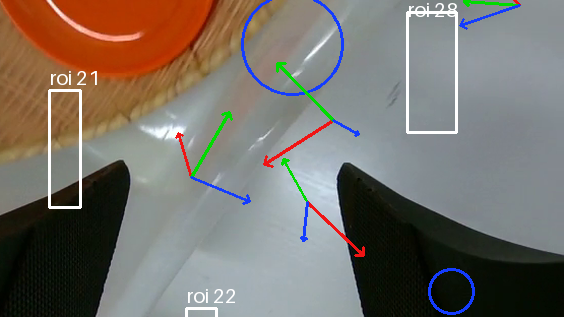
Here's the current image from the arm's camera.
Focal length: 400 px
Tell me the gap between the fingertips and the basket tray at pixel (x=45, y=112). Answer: 6.8 inches
